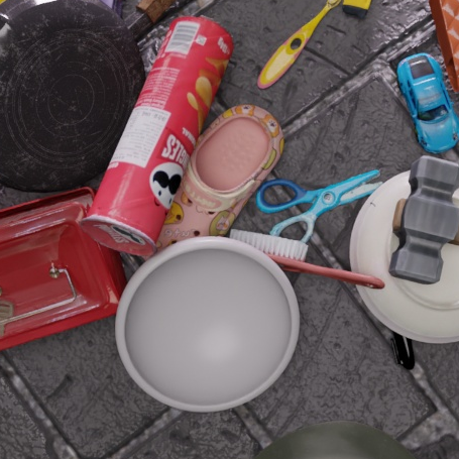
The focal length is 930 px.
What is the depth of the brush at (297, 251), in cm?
92.8
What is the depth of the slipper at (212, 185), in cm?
92.9
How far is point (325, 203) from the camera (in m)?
0.96
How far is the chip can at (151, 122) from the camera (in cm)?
88.5
